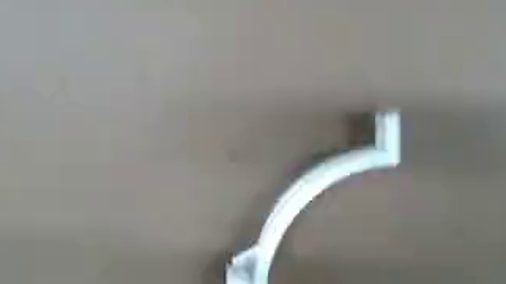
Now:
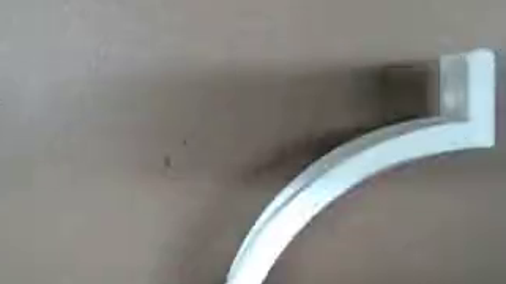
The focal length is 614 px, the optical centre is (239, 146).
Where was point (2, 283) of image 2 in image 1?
[135, 209]
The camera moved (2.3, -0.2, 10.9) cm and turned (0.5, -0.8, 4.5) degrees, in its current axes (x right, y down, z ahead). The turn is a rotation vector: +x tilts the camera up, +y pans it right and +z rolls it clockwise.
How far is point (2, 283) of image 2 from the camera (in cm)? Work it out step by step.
Same point in image 1: (135, 209)
Lens distortion: small
Corrected for the turn = (135, 209) rotated by (-0.5, 0.8, -4.5) degrees = (149, 222)
Shift in x = 149 − 2 = 147 px
Pixels from centre = 149 − 239 = -90 px
Depth = (focal length × move right − pixels from centre × move ahead) / shift = (614 × 2.3 − (-90) × 10.9) / 147 = (1412.2 − (-981)) / 147 = 2393.2 / 147 = 16.3 cm
